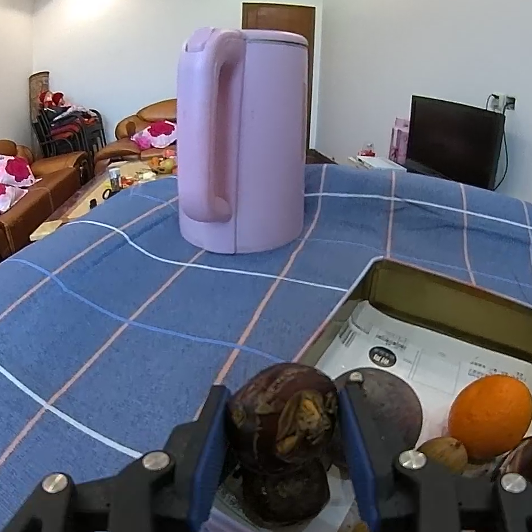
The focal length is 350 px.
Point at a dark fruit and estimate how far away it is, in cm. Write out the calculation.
Pixel: (282, 416)
Edges: (226, 418), (336, 418)
Apparent span = 336 - 226 = 110 px
True span ≈ 3.4 cm
Distance from the camera = focal length × true span / apparent span = 350 × 3.4 / 110 = 10.8 cm
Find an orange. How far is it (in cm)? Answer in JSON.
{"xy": [490, 416], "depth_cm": 13.5}
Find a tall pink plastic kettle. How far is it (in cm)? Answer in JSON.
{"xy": [242, 82], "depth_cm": 24.0}
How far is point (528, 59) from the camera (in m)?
0.98
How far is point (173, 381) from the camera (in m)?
0.20
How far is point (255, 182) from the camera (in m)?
0.30
